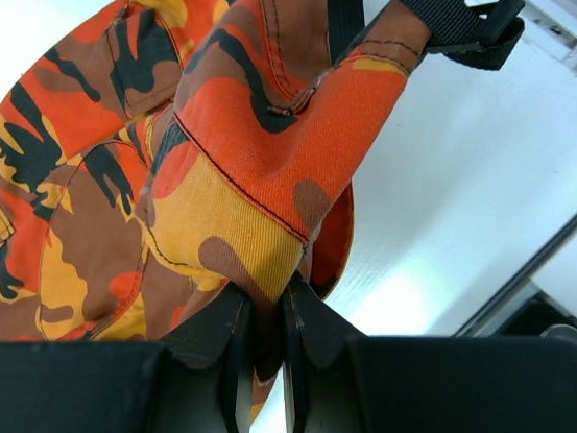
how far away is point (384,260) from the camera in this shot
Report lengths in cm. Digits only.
33.7

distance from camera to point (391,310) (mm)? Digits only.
343

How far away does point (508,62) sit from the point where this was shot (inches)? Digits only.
12.0

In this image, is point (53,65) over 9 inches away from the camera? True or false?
true

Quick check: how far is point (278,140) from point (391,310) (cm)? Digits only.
25.0

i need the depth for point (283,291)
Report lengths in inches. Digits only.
4.7

